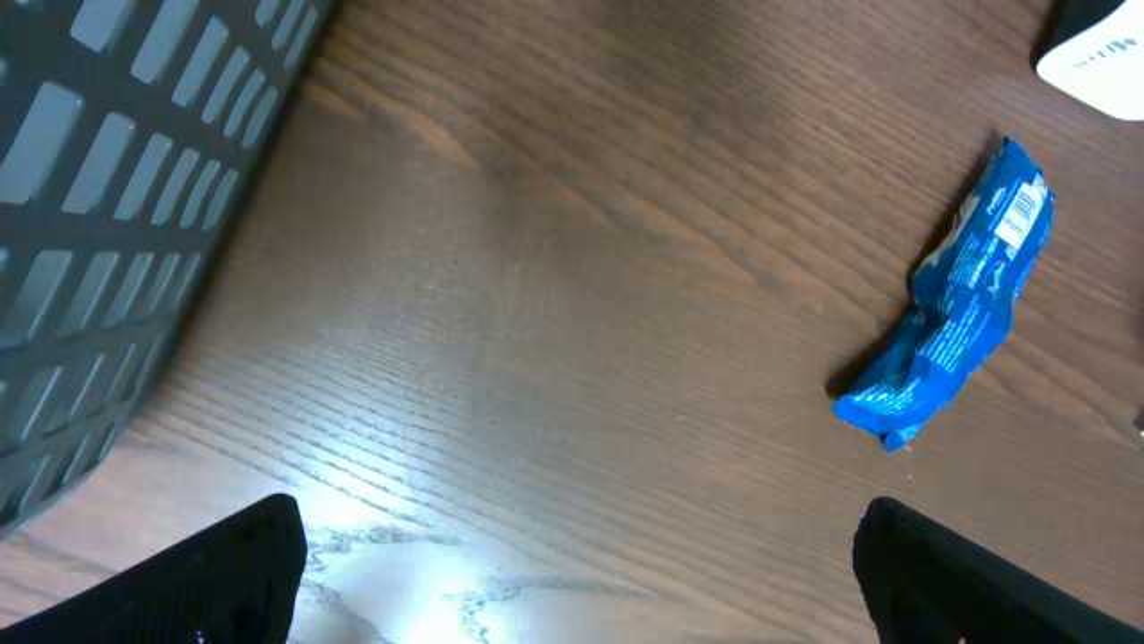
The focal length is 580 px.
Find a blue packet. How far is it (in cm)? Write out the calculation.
Pixel: (971, 276)
Endpoints: (872, 433), (1044, 181)
Apparent span = sqrt((1044 - 872)^2 + (433 - 181)^2) = 305 px
Physical span: about 16.5 cm
Depth = focal length * physical span / apparent span = 580 * 16.5 / 305 = 31.4 cm
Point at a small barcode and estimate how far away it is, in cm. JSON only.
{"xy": [1019, 220], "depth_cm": 30.6}
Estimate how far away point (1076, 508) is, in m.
0.371
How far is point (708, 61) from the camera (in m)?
0.306
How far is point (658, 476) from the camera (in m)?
0.317
